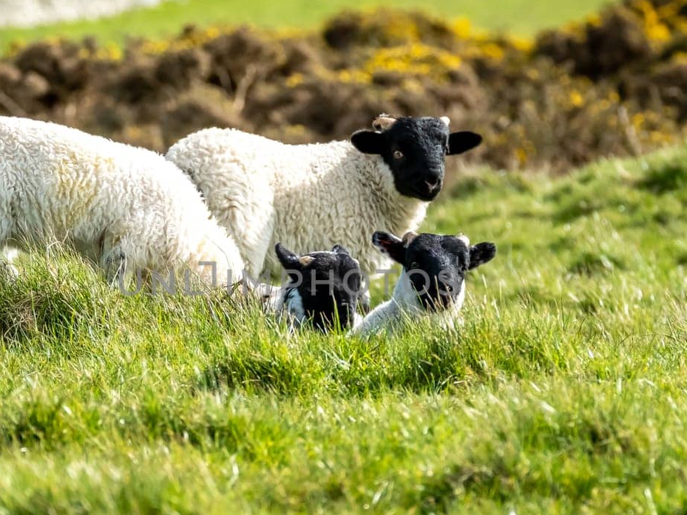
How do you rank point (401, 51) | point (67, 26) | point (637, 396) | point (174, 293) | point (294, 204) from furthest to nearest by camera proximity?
point (67, 26) > point (401, 51) > point (294, 204) > point (174, 293) > point (637, 396)

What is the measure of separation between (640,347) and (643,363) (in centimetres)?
83

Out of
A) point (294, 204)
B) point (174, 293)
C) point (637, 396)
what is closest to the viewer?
point (637, 396)

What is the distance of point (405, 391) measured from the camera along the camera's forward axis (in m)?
9.57

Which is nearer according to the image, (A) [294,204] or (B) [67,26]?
(A) [294,204]

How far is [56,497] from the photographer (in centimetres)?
693

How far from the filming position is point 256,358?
9585 millimetres

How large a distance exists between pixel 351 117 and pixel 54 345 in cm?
2382

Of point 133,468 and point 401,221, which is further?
point 401,221

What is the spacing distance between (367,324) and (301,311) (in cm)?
55

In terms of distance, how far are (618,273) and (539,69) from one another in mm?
21855

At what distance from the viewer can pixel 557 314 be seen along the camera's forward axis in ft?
37.1

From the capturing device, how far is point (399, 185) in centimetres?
1689

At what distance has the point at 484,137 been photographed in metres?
32.0

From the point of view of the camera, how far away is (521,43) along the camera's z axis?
145 ft

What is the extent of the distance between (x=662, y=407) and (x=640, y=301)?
553 centimetres

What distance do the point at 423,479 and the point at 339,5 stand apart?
61.7 m

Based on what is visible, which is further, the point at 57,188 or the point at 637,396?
the point at 57,188

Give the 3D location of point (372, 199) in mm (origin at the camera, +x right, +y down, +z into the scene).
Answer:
(208, -416, 17218)

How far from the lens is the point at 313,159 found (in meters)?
17.2

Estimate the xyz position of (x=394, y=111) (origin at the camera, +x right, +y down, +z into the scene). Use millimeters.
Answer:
(717, -2049, 33578)

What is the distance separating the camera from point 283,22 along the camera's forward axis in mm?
63945

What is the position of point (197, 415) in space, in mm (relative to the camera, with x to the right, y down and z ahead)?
(-519, 561, 8438)
